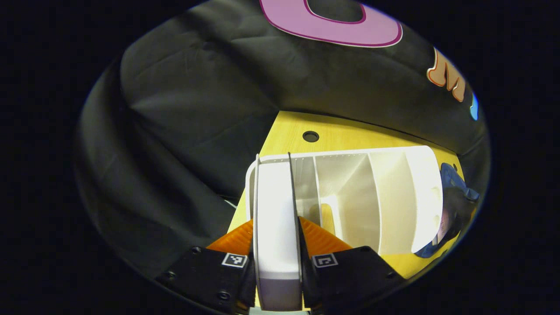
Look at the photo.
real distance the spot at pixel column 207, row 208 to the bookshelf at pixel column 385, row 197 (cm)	63.6
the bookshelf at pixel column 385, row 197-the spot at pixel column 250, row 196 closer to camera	spot at pixel column 250, row 196
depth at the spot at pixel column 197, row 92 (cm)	26.8
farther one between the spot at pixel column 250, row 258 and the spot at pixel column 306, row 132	spot at pixel column 306, row 132
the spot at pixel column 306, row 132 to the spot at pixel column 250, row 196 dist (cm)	35.5
